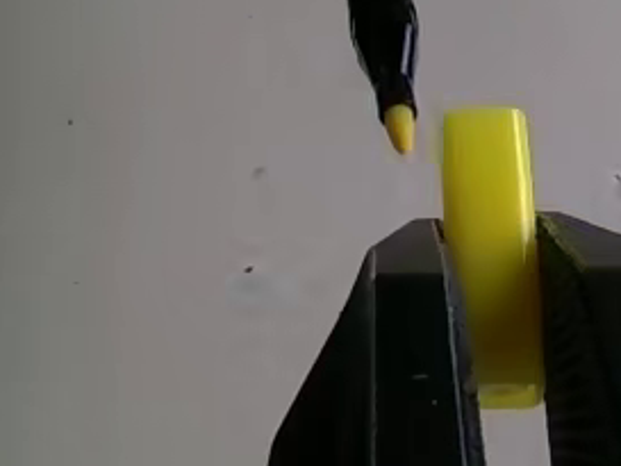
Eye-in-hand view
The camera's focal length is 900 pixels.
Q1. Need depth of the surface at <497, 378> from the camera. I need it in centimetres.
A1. 9.0 centimetres.

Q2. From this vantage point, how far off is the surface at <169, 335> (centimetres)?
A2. 21.8 centimetres.

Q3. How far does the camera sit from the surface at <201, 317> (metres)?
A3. 0.221 metres.

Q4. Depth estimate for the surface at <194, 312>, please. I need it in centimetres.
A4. 22.2 centimetres.

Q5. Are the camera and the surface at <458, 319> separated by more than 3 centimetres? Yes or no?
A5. Yes.

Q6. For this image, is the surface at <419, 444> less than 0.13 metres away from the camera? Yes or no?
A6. Yes.

